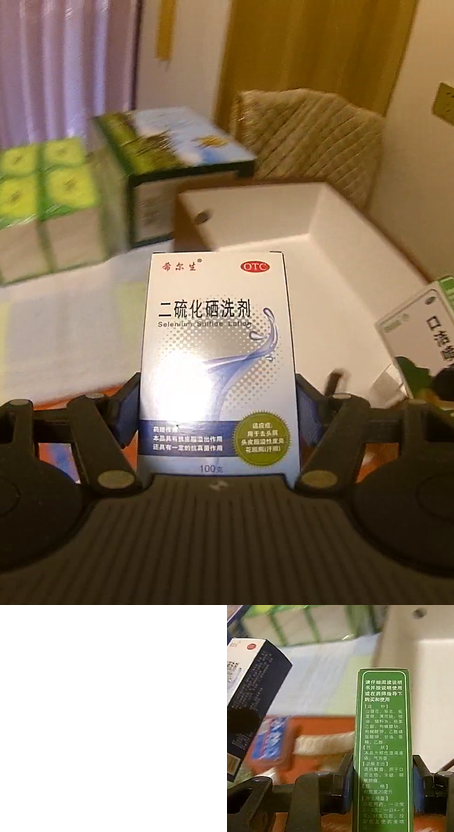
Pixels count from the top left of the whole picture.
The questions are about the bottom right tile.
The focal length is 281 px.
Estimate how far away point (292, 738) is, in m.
0.414
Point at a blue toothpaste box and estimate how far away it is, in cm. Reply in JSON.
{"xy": [270, 739], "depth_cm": 39.2}
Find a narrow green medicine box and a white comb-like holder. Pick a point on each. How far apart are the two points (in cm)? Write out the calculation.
Narrow green medicine box: at (384, 735), depth ≈ 13.1 cm
White comb-like holder: at (323, 746), depth ≈ 35.5 cm
Gap across the image ≈ 9.2 cm
Depth gap = 35.5 − 13.1 = 22.4 cm
Distance = √(gap across the image² + depth gap²) = √(9.2² + 22.4²) = 24.2 cm
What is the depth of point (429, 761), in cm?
36.3
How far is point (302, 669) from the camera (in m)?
0.535
